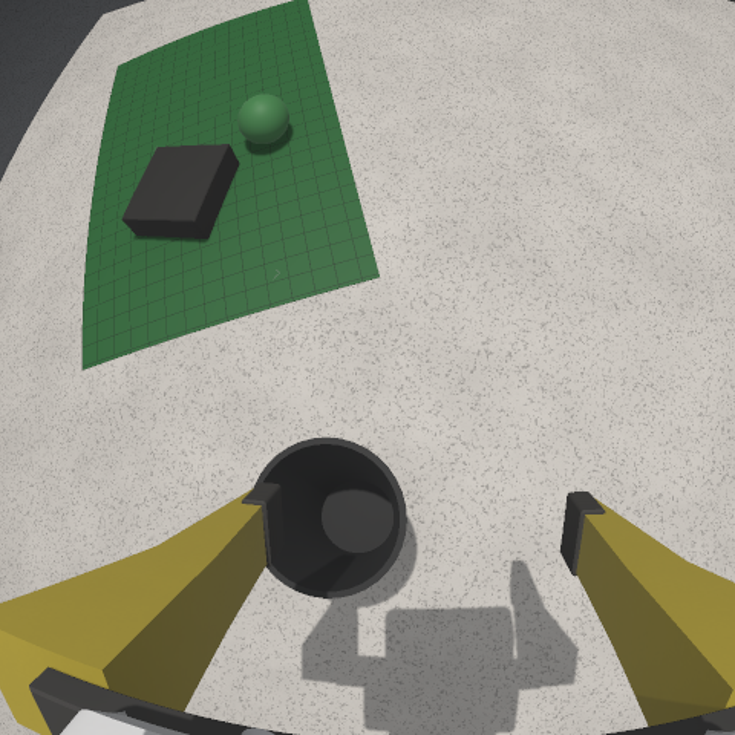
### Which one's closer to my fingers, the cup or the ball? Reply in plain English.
closer: the cup

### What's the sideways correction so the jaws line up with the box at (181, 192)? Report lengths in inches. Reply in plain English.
Should be 7.3 inches to the left.

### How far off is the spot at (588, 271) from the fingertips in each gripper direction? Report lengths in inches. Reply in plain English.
4.4 inches to the right, 3.5 inches up and 7.9 inches forward, gripper frame.

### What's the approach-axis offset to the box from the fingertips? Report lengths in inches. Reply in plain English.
Estimated 8.2 inches.

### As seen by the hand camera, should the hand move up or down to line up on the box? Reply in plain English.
In the picture, up.

